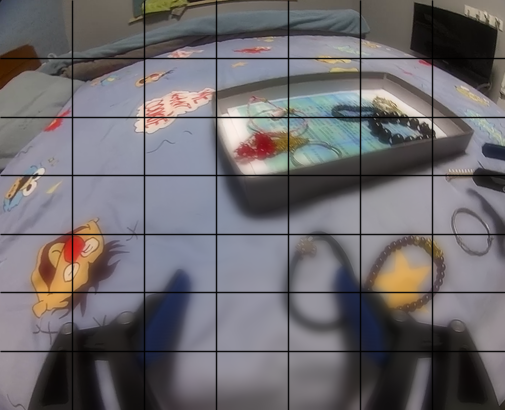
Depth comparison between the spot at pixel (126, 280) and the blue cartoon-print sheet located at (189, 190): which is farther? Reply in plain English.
Of the spot at pixel (126, 280) and the blue cartoon-print sheet located at (189, 190), the camera is farther from the blue cartoon-print sheet located at (189, 190).
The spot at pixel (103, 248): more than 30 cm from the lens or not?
nope
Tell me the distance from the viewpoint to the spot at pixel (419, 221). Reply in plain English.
From the lens, the spot at pixel (419, 221) is about 13.7 cm away.
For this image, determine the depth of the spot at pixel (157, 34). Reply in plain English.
From the lens, the spot at pixel (157, 34) is about 77.3 cm away.
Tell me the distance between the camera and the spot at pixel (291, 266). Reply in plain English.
The spot at pixel (291, 266) appears at a camera distance of 13.0 cm.
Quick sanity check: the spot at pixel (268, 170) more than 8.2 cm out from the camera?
yep
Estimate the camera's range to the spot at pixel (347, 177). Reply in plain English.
The range from the camera to the spot at pixel (347, 177) is 16.0 cm.
